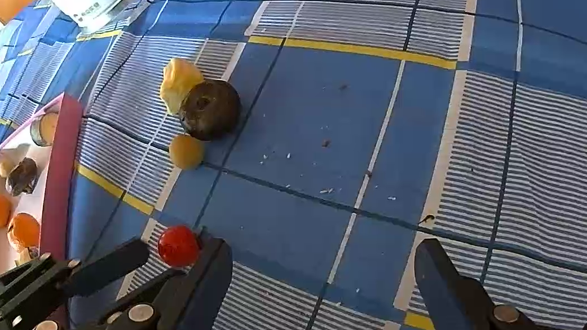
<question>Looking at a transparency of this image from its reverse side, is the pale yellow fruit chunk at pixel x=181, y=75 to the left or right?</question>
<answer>right</answer>
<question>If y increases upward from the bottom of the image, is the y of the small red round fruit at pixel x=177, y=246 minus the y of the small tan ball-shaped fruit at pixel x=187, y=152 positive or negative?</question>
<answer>negative</answer>
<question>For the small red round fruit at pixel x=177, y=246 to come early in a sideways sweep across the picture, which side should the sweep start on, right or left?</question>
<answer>left</answer>
